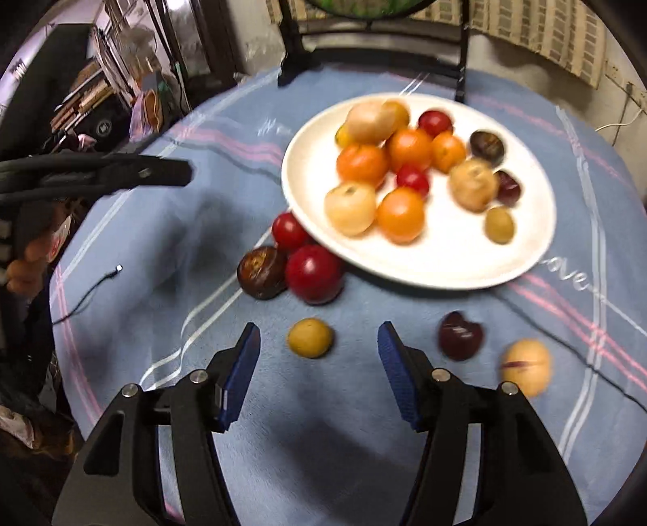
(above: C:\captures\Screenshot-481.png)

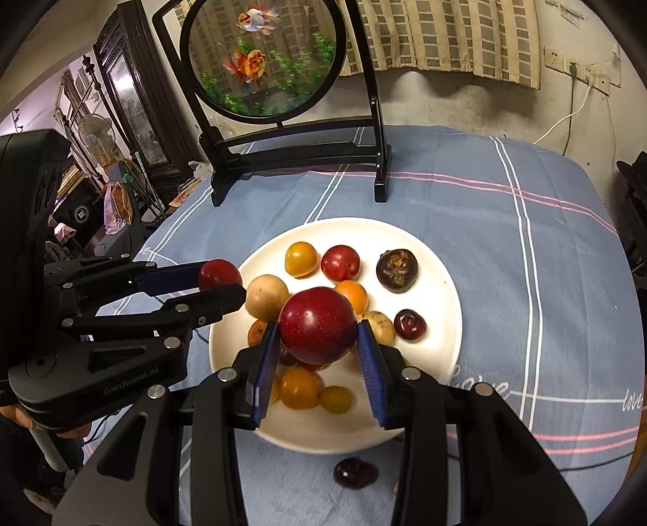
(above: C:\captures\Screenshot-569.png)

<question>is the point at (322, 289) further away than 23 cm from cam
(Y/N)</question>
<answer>N</answer>
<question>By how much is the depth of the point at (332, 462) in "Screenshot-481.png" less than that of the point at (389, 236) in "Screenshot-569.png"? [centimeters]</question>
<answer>15.5</answer>
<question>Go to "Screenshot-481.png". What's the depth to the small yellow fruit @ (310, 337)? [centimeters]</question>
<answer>14.3</answer>
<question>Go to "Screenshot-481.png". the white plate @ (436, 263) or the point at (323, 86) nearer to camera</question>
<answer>white plate @ (436, 263)</answer>
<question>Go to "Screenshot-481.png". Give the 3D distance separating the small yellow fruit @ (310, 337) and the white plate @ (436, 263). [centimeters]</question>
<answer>10.1</answer>
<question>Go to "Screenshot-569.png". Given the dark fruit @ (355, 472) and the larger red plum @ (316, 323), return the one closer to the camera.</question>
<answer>larger red plum</answer>
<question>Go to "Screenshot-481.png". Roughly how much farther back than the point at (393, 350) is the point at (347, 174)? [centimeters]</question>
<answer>9.7</answer>
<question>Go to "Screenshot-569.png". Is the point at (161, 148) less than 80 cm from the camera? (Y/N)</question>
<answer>N</answer>
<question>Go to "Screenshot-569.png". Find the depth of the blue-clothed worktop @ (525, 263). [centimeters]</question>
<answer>21.6</answer>
